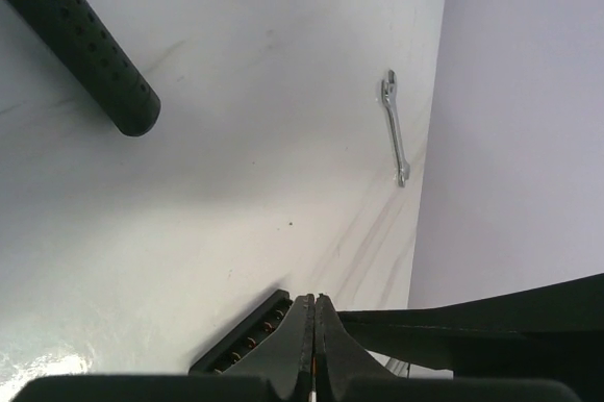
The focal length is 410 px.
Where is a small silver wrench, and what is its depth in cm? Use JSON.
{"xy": [389, 88], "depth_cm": 42.5}
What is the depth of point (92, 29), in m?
0.12
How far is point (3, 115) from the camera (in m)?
0.12
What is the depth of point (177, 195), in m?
0.18
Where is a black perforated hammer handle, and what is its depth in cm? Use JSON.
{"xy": [66, 24], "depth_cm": 11.5}
